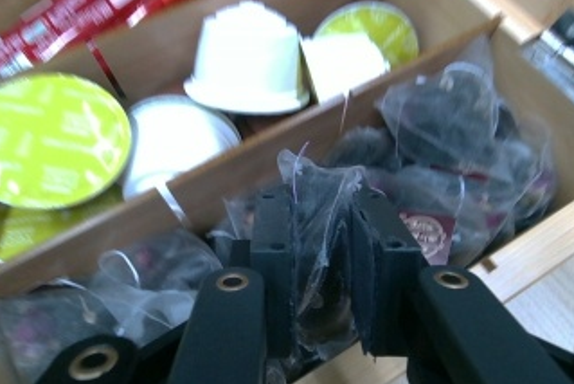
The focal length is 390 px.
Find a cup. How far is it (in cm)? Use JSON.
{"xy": [245, 82], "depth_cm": 14.6}
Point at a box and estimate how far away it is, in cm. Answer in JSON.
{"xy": [504, 4], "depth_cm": 15.0}
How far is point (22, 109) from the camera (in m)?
0.135
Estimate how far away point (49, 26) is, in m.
0.176
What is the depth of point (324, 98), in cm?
14.5
